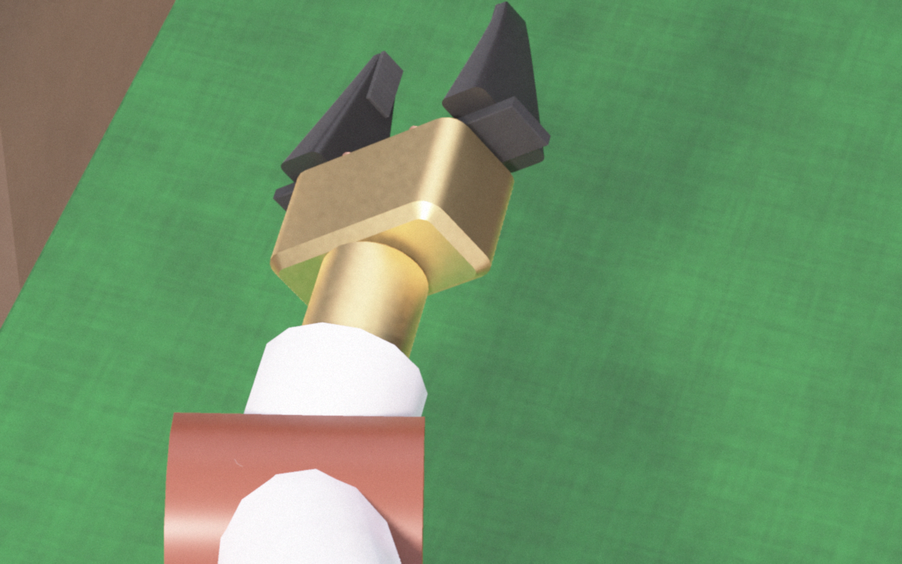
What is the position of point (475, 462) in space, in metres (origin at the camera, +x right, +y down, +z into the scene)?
(0.012, 0.087, 1.656)

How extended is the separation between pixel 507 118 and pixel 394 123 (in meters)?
0.501

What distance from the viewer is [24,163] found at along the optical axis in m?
2.564

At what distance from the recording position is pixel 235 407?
167.7 centimetres

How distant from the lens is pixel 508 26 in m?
1.357

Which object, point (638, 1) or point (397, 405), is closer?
point (397, 405)

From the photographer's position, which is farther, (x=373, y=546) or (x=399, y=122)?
(x=399, y=122)

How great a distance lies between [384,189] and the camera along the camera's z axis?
1.302 meters

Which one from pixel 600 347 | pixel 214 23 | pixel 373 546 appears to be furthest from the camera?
pixel 214 23

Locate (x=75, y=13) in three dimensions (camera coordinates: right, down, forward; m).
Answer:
(-0.284, -0.203, 2.596)

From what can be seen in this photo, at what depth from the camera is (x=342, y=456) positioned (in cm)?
120.2

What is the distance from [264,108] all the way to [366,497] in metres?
0.646

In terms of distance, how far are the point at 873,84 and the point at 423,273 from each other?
59.0 cm

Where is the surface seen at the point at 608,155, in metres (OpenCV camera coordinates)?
(0.082, -0.066, 1.794)

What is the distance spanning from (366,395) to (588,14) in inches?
26.11

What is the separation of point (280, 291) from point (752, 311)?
0.237 metres

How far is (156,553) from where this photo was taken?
1.617 m

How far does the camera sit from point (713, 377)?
1.694 meters

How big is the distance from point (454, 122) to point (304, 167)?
0.083m

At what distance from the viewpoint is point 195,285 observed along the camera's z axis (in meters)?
1.730

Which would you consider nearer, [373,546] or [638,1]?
[373,546]

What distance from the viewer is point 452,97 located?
1317 millimetres

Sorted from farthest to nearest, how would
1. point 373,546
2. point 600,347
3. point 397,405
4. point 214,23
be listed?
point 214,23
point 600,347
point 397,405
point 373,546
